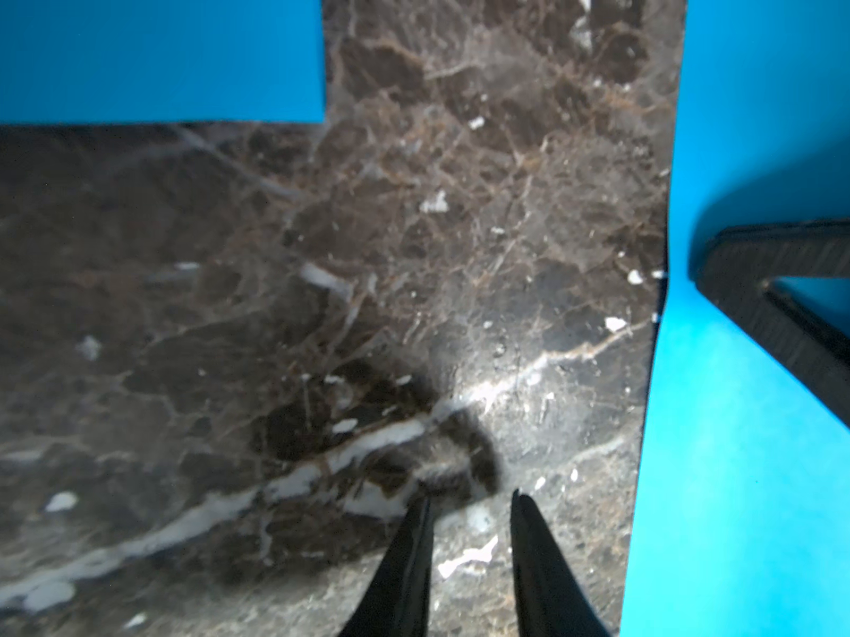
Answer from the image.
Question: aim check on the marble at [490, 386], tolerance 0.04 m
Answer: yes

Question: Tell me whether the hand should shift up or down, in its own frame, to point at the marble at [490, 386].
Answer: up

